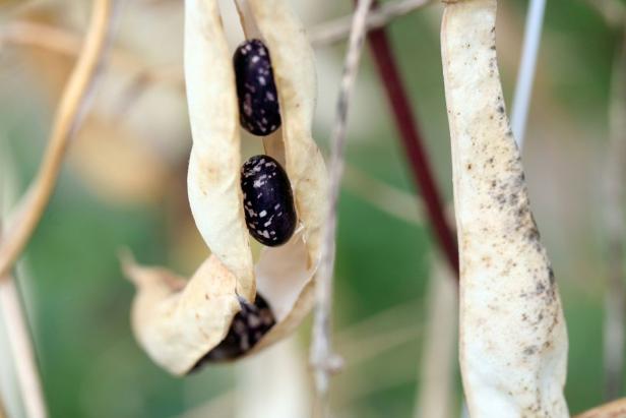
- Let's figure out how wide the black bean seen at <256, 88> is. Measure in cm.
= 0.6
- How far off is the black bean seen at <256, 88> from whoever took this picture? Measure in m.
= 0.218
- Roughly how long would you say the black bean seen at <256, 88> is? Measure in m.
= 0.014
